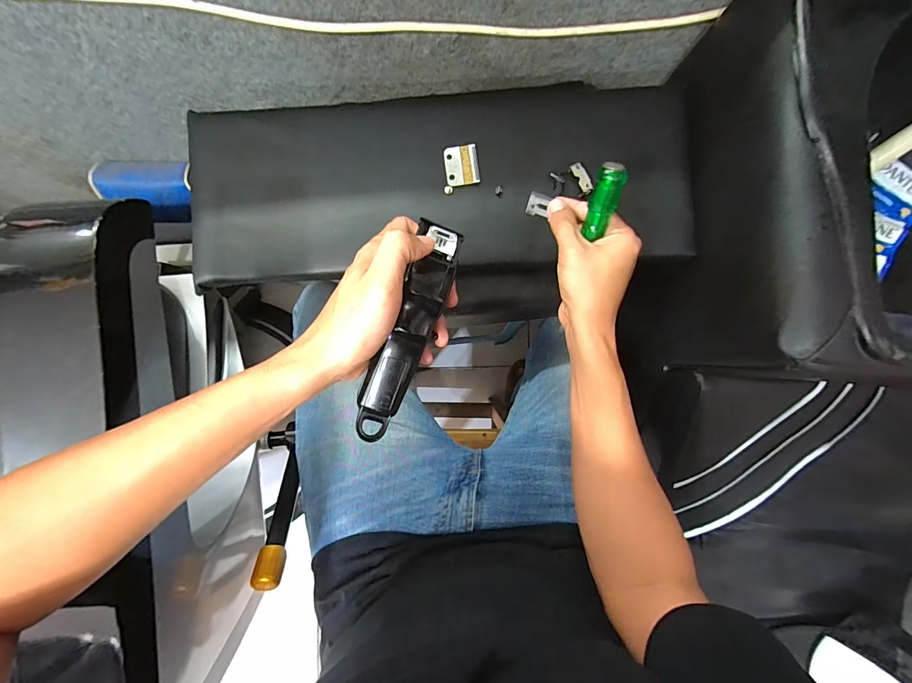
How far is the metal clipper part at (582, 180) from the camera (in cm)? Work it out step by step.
Edges: (573, 163), (590, 193)
Actual span ≈ 4.0 cm
Span in pixels = √((590 − 573)² + (193 − 163)²) = 34 px
Focal length ≈ 390 px
Distance from the camera = focal length × actual span ÷ span in pixels = 390 × 4.0 ÷ 34 = 45.9 cm
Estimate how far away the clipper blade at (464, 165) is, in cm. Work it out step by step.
Edges: (458, 145), (464, 186)
Actual span ≈ 4.9 cm
Span in pixels = √((464 − 458)² + (186 − 145)²) = 41 px
Distance from the camera = focal length × actual span ÷ span in pixels = 390 × 4.9 ÷ 41 = 46.6 cm
